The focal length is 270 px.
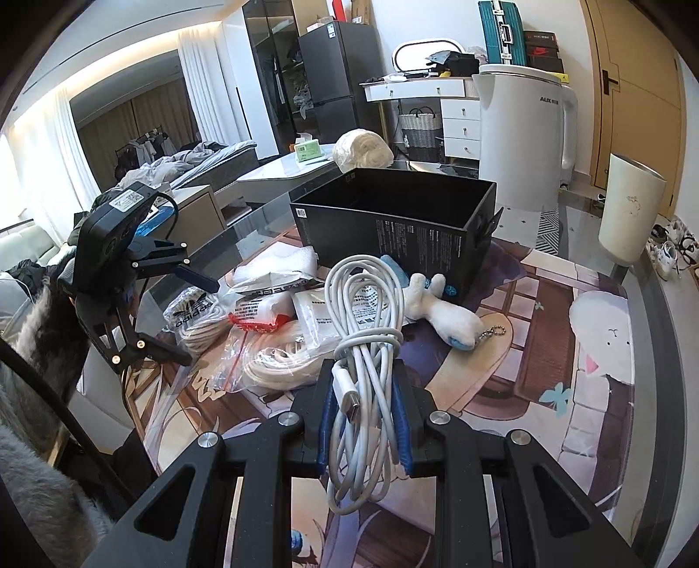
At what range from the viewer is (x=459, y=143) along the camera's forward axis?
5.460ft

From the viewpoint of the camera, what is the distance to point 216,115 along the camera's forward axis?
2483mm

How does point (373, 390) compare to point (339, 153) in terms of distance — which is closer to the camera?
point (373, 390)

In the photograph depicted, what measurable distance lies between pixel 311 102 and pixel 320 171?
1.828 meters

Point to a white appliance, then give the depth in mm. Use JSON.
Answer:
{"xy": [524, 131], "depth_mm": 263}

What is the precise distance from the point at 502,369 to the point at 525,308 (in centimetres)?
6.9

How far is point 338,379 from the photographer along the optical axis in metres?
0.098

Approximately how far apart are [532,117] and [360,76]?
2268 mm

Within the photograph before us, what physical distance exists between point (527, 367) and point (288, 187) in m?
1.098

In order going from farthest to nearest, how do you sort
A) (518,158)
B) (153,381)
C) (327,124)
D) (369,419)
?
1. (327,124)
2. (518,158)
3. (153,381)
4. (369,419)

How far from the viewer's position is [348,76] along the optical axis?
1651 mm

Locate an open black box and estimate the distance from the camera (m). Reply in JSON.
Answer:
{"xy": [393, 227], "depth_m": 0.200}

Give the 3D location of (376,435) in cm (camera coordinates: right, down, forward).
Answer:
(0.5, 4.9, 9.0)

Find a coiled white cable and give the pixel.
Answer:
(369,332)

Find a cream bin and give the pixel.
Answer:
(631, 210)

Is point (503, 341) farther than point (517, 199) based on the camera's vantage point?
No

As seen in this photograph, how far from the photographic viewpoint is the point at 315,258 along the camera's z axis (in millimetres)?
274

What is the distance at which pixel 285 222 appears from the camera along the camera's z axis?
1.363 feet

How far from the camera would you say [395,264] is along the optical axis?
0.218 meters

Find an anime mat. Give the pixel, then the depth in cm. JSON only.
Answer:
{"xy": [524, 372], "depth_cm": 16.2}

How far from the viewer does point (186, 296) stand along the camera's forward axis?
0.227 metres

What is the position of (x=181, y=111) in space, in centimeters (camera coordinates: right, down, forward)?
(-320.3, -338.3, 298.1)
